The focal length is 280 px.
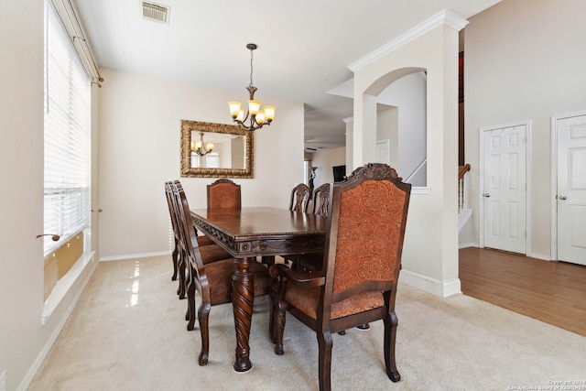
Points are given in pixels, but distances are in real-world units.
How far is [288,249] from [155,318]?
133cm

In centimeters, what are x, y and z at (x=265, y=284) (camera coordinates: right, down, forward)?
(-16, 53, 169)

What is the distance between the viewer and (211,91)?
178 inches

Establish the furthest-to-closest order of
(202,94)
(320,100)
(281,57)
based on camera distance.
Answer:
(320,100), (202,94), (281,57)

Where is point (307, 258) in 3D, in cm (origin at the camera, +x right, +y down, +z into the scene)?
(12, 54, 242)

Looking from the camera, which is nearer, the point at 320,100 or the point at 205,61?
the point at 205,61

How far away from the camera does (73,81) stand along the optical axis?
274cm

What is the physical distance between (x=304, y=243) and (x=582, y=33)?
15.7 ft

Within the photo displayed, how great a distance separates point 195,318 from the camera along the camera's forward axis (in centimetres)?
202

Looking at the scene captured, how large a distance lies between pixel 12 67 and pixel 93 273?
8.59 ft

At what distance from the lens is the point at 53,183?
2150 mm

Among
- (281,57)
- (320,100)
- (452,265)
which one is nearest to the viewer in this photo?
(452,265)

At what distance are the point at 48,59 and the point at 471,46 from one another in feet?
19.2

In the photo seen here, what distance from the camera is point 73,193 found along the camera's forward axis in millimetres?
2676

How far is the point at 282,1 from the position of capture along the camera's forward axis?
246 centimetres

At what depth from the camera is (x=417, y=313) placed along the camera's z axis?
87.7 inches

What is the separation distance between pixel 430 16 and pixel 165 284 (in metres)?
3.67

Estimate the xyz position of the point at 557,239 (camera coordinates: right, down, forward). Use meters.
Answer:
(3.62, 0.60, 3.89)

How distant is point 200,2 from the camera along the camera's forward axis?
247 cm

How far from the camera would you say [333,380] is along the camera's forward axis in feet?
4.70

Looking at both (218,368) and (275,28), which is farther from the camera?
(275,28)

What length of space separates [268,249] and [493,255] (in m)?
4.15

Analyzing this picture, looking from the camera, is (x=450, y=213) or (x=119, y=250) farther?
(x=119, y=250)
